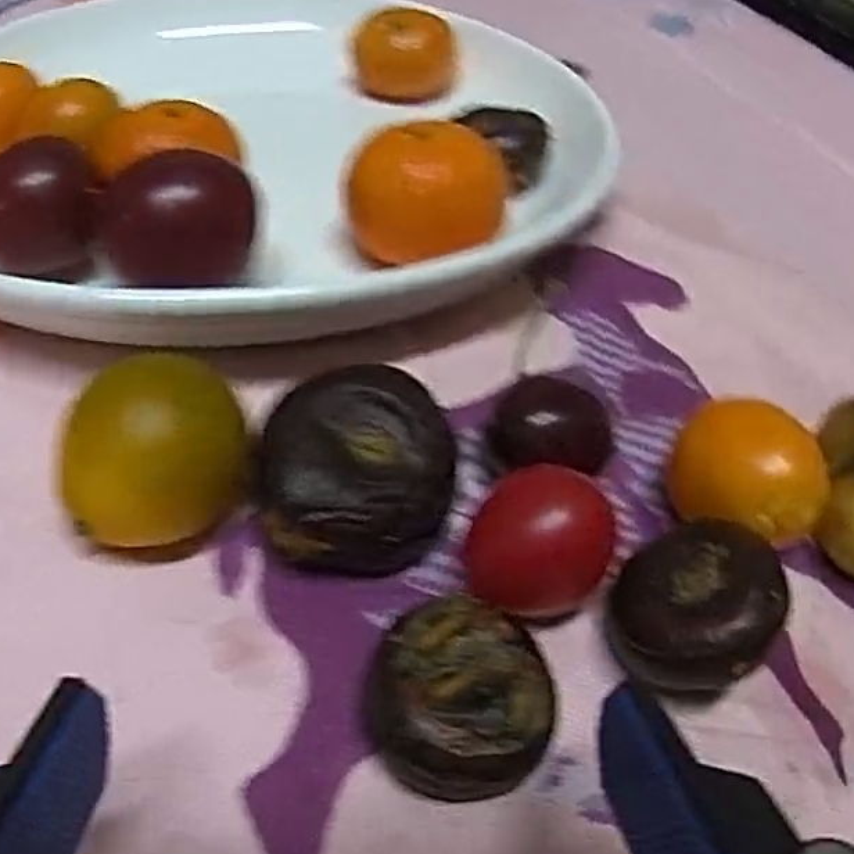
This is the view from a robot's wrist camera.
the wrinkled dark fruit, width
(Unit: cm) 3.3 cm
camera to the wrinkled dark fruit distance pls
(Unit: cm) 13.8 cm
